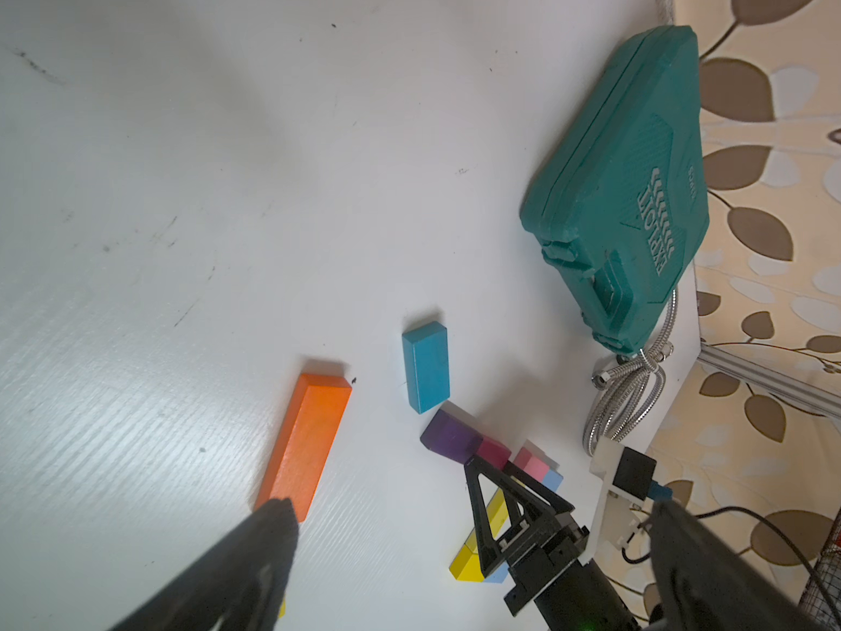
Tell me if the pink block near (493, 450) is further right than the fingers. Answer: yes
hand lined up w/ the long orange block near (319, 398) to within 5 centimetres? Answer: no
How far ahead of your fingertips is the long orange block near (319, 398), counting only the way the gripper faces? Answer: approximately 10.5 centimetres
How far does the hand need to go straight ahead to be even with the pink block near (493, 450)? Answer: approximately 18.9 centimetres
Left or right of the gripper: the light blue block near (425, 342)? Answer: left
